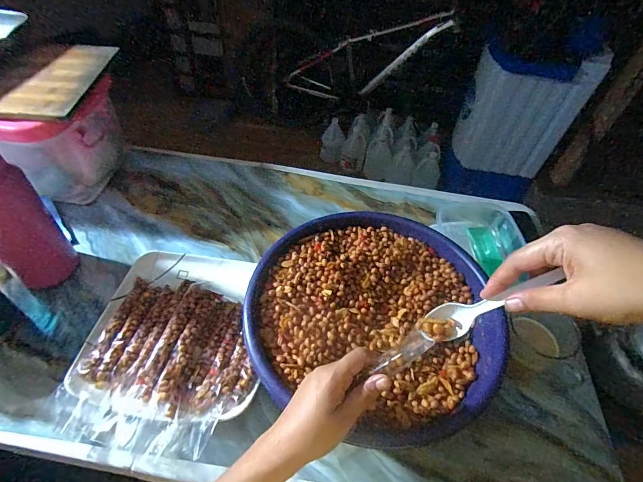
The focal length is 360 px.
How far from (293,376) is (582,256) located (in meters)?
0.31

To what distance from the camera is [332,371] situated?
351 millimetres

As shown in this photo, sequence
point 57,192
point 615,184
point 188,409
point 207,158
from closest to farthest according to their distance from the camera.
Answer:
1. point 188,409
2. point 615,184
3. point 57,192
4. point 207,158

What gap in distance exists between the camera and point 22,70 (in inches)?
26.43

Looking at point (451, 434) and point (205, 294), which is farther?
point (205, 294)

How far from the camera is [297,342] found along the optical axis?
17.81 inches

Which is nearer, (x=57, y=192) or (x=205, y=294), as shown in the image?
(x=205, y=294)

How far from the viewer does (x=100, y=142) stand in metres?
0.67

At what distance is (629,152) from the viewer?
0.47 m

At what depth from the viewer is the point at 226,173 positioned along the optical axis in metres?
0.77

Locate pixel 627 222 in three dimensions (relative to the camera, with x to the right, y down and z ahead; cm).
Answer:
(40.9, -2.4, 47.7)

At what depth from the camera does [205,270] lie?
620 mm

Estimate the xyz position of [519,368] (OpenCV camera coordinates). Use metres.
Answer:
(0.277, 0.178, 0.497)

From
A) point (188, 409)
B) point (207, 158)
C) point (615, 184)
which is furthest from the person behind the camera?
point (207, 158)

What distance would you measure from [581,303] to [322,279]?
1.051ft

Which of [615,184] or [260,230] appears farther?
[260,230]

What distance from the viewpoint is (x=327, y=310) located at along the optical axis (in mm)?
492

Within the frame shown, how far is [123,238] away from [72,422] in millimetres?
333

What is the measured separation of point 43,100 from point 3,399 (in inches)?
17.34

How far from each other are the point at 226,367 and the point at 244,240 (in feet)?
0.84

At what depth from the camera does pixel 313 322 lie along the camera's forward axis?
1.538 ft

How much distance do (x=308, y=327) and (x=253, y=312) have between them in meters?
0.08

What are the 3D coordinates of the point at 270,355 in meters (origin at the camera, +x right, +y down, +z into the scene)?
(-0.063, 0.142, 0.441)
